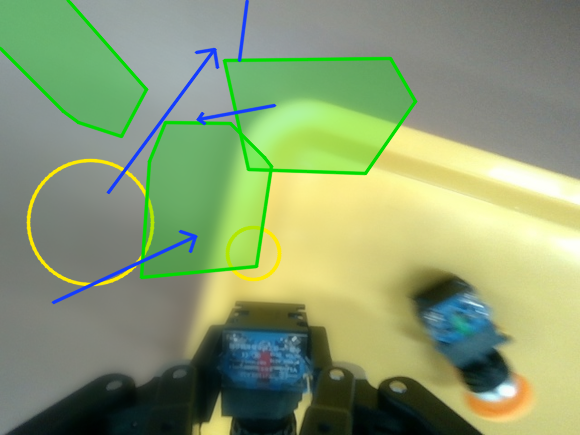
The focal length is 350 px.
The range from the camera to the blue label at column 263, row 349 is 13cm.
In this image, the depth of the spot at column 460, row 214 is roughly 22cm.
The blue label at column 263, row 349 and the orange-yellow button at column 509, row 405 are 18cm apart.
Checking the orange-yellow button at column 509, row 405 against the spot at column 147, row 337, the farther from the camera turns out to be the spot at column 147, row 337.
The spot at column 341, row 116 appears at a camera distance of 20cm.
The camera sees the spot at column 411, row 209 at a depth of 22cm.
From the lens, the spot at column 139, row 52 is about 22cm away.
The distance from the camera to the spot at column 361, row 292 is 23cm.
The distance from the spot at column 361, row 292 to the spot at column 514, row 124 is 14cm.
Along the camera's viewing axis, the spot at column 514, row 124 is 21cm out.
